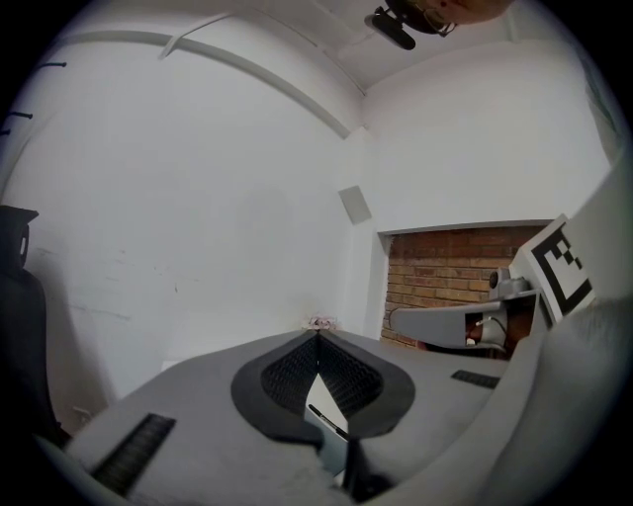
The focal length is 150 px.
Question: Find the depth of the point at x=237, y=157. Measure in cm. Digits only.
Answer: 53.4

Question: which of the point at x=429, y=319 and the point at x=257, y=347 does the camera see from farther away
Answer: point at x=429, y=319

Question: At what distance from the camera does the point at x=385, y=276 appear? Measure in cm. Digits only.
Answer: 96.2

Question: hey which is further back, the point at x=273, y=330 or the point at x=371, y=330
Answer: point at x=371, y=330

